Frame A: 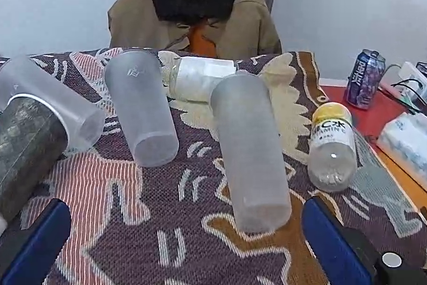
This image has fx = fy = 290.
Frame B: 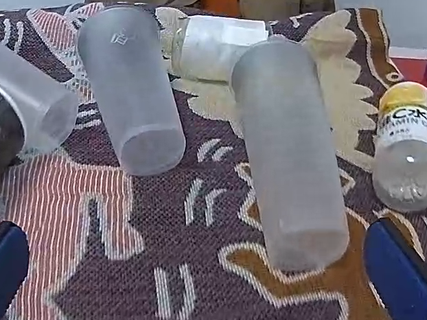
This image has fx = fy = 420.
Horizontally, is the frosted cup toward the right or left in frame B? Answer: left
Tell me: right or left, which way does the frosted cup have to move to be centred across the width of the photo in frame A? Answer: right
